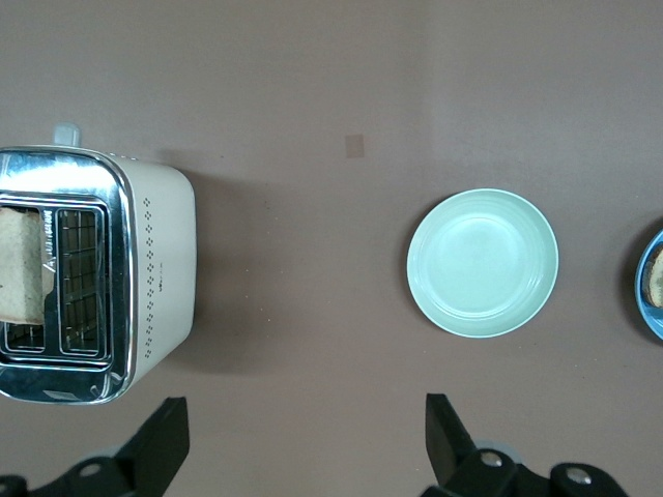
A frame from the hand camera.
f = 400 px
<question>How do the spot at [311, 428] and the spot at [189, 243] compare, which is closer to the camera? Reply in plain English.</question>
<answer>Closer: the spot at [189, 243]</answer>
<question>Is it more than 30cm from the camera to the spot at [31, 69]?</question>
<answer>yep</answer>
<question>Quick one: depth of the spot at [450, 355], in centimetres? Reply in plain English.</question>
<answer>I'd say 56.5cm.</answer>
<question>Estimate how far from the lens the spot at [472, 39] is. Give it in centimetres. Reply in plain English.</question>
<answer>Close to 51.2cm.</answer>
